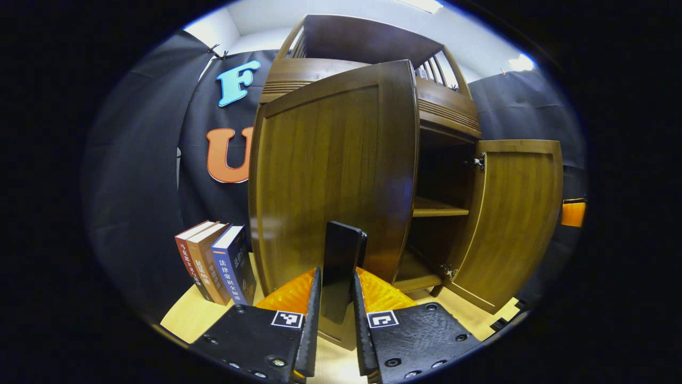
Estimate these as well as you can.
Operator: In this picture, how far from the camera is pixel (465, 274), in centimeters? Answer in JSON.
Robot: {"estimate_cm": 33.3}
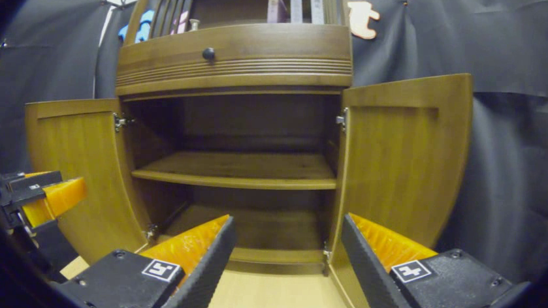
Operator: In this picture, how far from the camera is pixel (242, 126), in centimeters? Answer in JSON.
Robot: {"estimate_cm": 76.9}
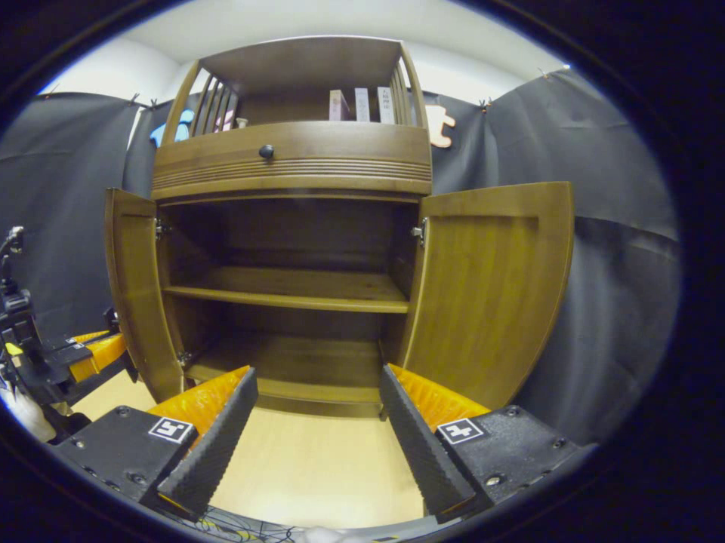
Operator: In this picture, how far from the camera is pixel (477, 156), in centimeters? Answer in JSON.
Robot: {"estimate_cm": 93.8}
